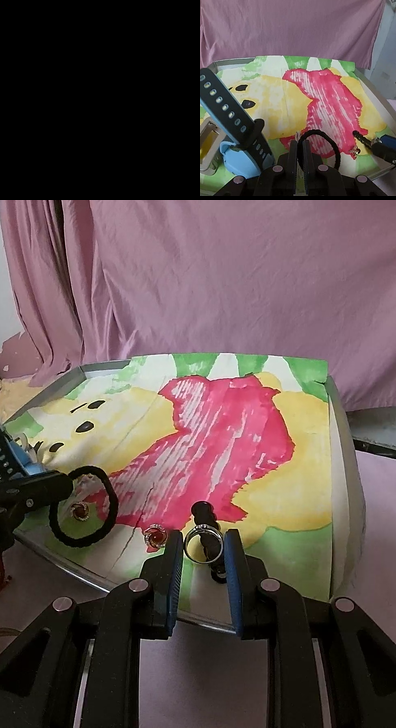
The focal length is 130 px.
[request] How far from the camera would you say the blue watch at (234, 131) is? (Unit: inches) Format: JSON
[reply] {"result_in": 2.5}
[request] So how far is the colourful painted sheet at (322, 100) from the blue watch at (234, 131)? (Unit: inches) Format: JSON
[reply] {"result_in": 6.9}
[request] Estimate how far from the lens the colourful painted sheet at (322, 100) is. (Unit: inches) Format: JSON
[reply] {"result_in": 8.6}
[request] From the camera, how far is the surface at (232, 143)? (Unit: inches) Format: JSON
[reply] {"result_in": 2.7}
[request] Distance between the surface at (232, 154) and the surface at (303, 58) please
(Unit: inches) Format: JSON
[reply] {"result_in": 9.2}
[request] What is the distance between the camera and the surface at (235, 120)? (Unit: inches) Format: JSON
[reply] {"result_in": 2.6}
